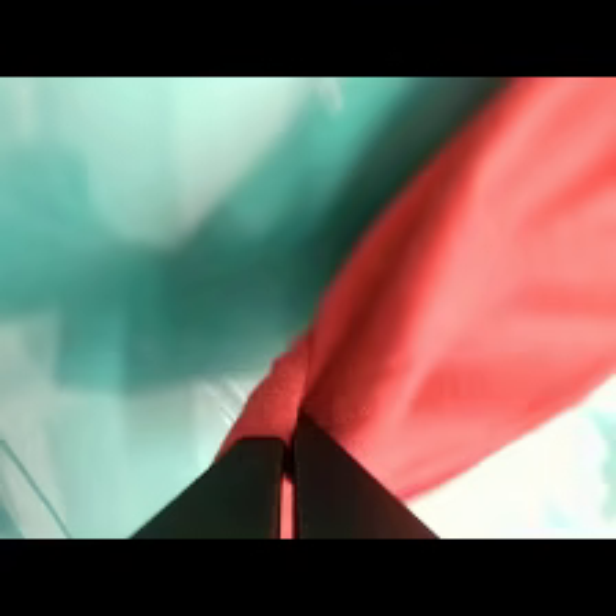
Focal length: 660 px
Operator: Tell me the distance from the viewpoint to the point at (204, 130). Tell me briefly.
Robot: The point at (204, 130) sits 17.7 centimeters from the camera.
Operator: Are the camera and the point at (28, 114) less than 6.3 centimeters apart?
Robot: no
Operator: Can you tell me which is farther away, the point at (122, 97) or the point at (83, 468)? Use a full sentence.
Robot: For the point at (122, 97) versus the point at (83, 468), the deeper object is the point at (83, 468).
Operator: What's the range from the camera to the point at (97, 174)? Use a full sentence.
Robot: Looking through the camera, the point at (97, 174) is about 16.9 centimeters away.
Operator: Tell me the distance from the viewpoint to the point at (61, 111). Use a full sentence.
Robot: Relative to the camera, the point at (61, 111) sits at a depth of 15.9 centimeters.
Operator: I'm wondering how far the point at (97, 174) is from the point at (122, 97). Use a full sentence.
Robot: The segment joining the point at (122, 97) and the point at (97, 174) has a length of 2.0 centimeters.
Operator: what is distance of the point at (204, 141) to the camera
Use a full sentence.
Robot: The z-distance from the camera to the point at (204, 141) is 17.9 centimeters.
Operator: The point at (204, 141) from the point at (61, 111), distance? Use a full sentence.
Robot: The 3D distance between the point at (204, 141) and the point at (61, 111) comes to 3.8 centimeters.
